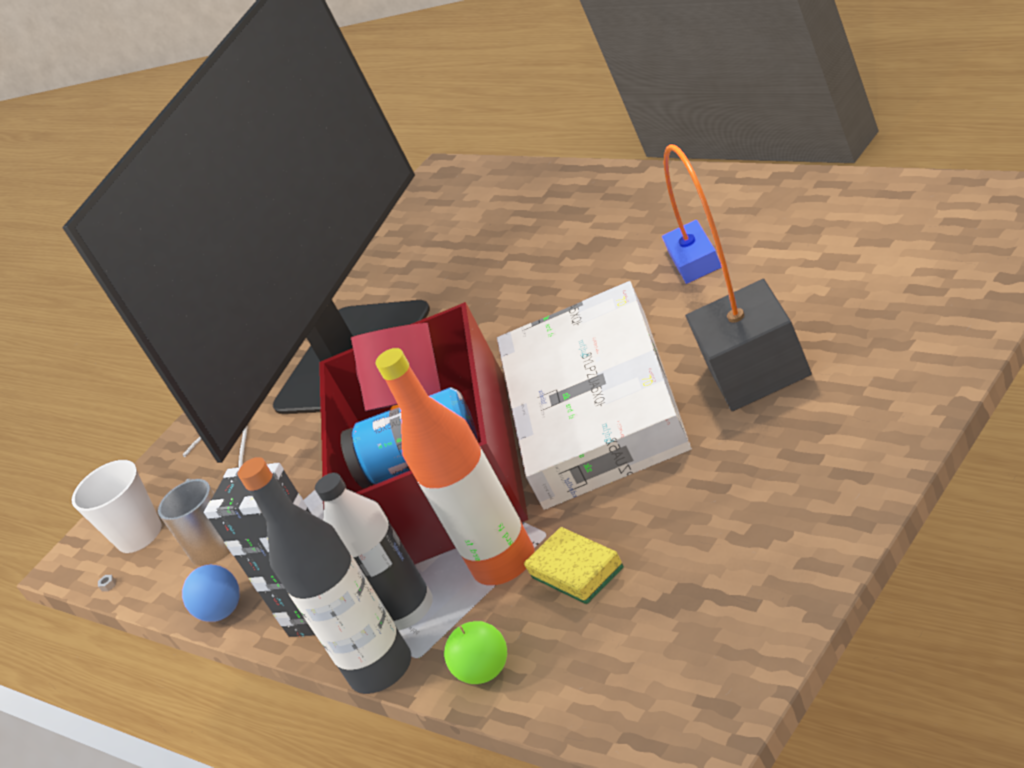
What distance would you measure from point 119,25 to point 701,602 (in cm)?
405.0

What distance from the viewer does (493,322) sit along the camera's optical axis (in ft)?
8.004

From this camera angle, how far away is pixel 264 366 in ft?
7.685

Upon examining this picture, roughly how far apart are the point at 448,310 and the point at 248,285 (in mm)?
262

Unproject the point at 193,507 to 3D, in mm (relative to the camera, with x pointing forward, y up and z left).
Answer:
(2303, -155, 399)

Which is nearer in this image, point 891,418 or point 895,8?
point 891,418

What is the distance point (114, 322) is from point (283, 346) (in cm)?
206.7

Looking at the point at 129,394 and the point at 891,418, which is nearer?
the point at 891,418

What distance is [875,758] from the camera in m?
2.457

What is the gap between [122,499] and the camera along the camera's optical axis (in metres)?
2.308

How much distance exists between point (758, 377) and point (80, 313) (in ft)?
8.940

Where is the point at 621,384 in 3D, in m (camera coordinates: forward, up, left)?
(2.123, -0.001, -0.126)

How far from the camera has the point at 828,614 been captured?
5.871 feet

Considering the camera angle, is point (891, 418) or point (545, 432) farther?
point (545, 432)

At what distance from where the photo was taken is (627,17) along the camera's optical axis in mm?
3668

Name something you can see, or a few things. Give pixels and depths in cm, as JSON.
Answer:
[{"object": "monitor", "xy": [250, 219], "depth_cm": 233.4}]

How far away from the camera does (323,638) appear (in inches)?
75.88

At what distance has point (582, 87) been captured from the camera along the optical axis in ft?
14.125
